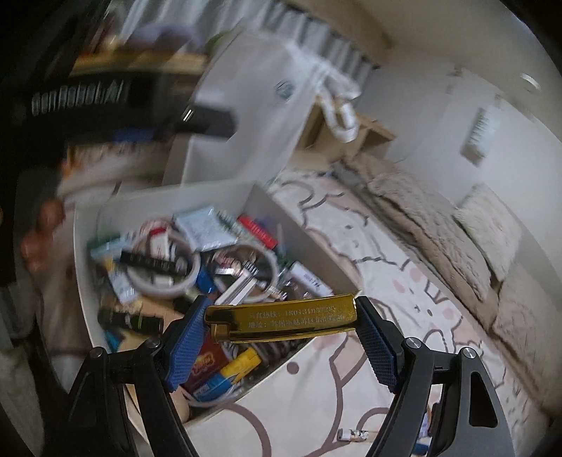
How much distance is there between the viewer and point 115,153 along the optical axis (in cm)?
39.1

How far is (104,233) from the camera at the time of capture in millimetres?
219

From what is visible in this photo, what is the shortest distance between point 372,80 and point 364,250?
3.894ft

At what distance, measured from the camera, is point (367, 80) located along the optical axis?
3.283ft

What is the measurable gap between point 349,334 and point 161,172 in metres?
0.537

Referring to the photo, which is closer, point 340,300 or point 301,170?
point 340,300

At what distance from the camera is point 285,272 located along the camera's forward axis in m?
0.300

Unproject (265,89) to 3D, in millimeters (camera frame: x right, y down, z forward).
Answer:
(-29, -250, 292)

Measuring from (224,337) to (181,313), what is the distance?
14.2 centimetres

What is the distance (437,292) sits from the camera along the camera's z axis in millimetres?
539

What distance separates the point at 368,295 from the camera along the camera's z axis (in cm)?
45.7

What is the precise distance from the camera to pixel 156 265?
20.3 cm

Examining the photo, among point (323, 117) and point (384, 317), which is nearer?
point (384, 317)

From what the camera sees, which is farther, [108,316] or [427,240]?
[427,240]

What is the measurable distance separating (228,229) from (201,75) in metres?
0.414

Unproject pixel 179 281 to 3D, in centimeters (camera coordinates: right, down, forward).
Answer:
(-11.3, 4.3, 21.5)

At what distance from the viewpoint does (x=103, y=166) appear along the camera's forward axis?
368mm
